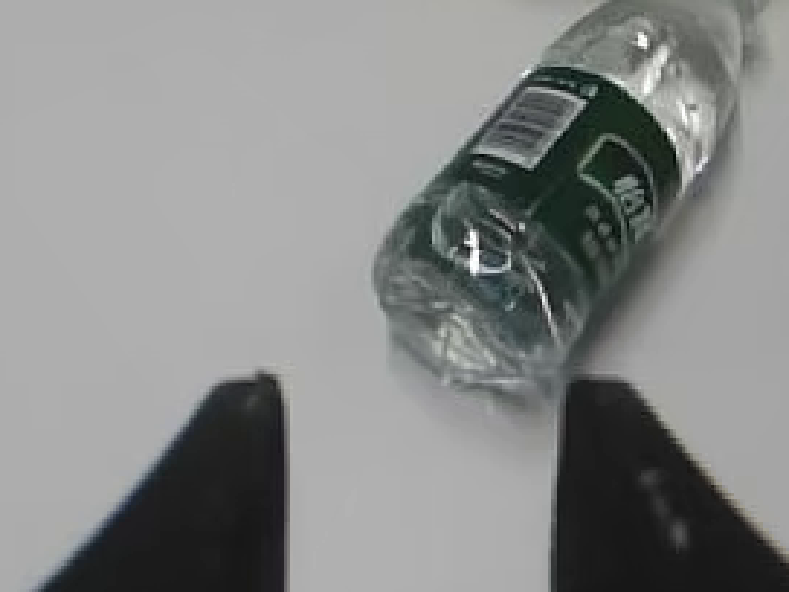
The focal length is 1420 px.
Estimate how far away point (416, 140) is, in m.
0.47
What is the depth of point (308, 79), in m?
0.49
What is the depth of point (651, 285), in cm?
42.7
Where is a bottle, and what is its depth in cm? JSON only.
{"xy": [511, 251], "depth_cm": 37.2}
